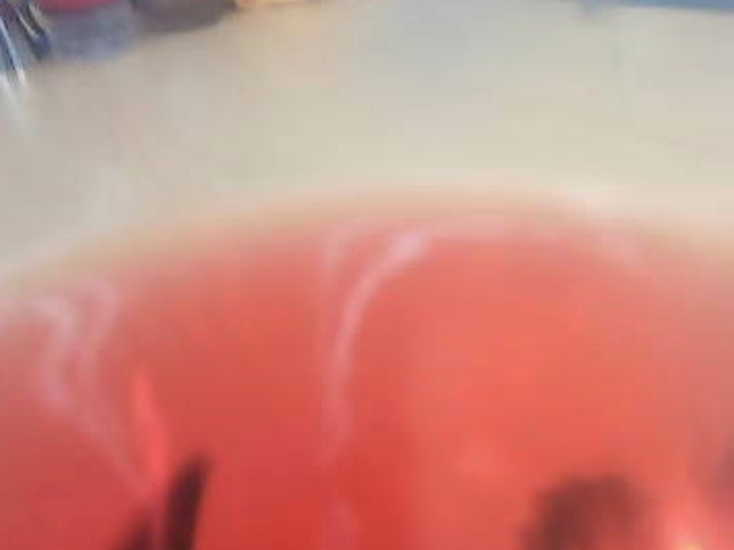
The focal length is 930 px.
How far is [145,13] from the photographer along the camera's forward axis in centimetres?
73.9

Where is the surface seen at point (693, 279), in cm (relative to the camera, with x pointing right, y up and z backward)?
(12.3, -0.1, -34.4)

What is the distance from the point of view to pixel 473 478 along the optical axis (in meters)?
0.27

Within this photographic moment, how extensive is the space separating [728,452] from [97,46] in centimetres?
59.7

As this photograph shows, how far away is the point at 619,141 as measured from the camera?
18.47 inches

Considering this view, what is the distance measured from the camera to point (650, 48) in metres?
0.61

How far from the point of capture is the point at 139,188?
1.624 ft

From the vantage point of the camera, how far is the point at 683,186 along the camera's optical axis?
1.353 feet

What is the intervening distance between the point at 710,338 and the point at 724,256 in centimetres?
6.0

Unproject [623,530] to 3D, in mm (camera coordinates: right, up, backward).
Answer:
(67, -68, -239)

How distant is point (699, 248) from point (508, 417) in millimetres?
129

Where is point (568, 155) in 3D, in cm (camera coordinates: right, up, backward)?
(10.0, 6.0, -46.1)

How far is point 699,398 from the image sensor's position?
11.12 inches

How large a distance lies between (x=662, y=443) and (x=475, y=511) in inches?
2.39

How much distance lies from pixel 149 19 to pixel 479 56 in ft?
0.85

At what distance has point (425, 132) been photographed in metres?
0.52

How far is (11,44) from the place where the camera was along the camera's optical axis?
71.2cm
